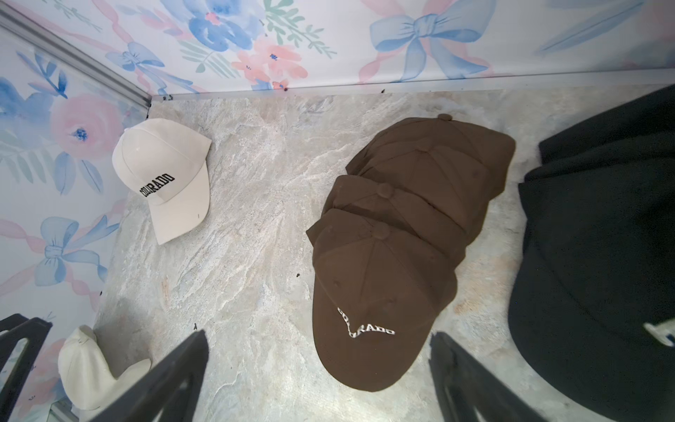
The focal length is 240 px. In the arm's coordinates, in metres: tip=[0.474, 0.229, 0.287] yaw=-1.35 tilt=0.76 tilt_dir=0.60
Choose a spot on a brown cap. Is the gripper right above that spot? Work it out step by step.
Brown cap: at (385, 282)
Where the gripper would land: (372, 303)
Error right in the image ~ 0.013 m
Error up in the image ~ 0.019 m
Image right, in the arm's axes = (cos(yaw), sin(yaw)) = (cos(-1.35), sin(-1.35)) = (0.219, -0.976)
Image up, in the arm's axes = (-sin(yaw), cos(yaw)) = (0.976, 0.219)
Move = error right * image right + error up * image up = 0.013 * (0.219, -0.976) + 0.019 * (0.976, 0.219) = (0.021, -0.009) m
Target = tip + move = (0.474, 0.229) + (0.021, -0.009) = (0.495, 0.220) m
Length of the move = sqrt(0.021**2 + (-0.009)**2) = 0.023 m
Lined up (within 0.02 m)? 0.023 >= 0.02, so no
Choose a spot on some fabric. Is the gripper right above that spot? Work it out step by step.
Fabric: at (594, 286)
Where the gripper would land: (372, 303)
Error right in the image ~ 0.205 m
Error up in the image ~ 0.015 m
Image right, in the arm's axes = (cos(yaw), sin(yaw)) = (cos(-1.35), sin(-1.35)) = (0.219, -0.976)
Image up, in the arm's axes = (-sin(yaw), cos(yaw)) = (0.976, 0.219)
Move = error right * image right + error up * image up = 0.205 * (0.219, -0.976) + 0.015 * (0.976, 0.219) = (0.060, -0.197) m
Target = tip + move = (0.474, 0.229) + (0.060, -0.197) = (0.534, 0.032) m
Length of the move = sqrt(0.060**2 + (-0.197)**2) = 0.206 m
Lined up (within 0.02 m)? 0.206 >= 0.02, so no
